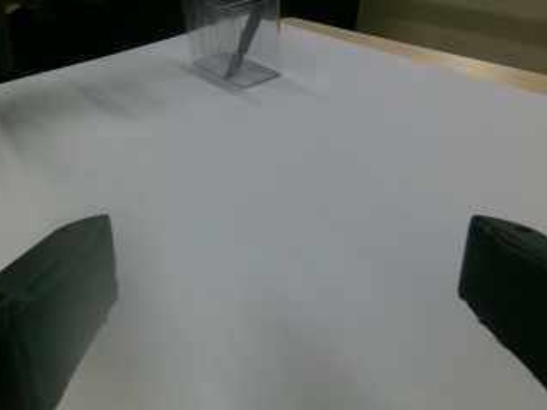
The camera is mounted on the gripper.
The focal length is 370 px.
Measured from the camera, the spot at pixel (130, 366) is 17.9 cm away.
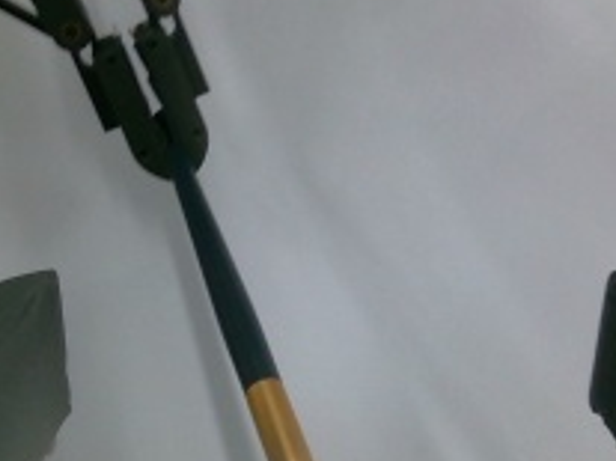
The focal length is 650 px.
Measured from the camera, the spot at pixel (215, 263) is 14.5 cm away.
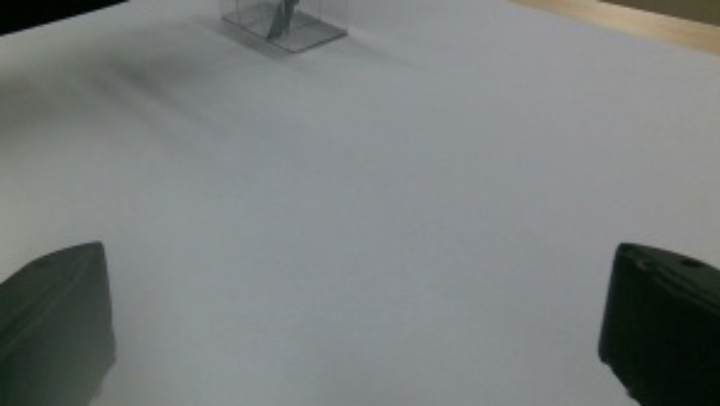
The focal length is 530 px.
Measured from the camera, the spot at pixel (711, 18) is 135.8 cm away.
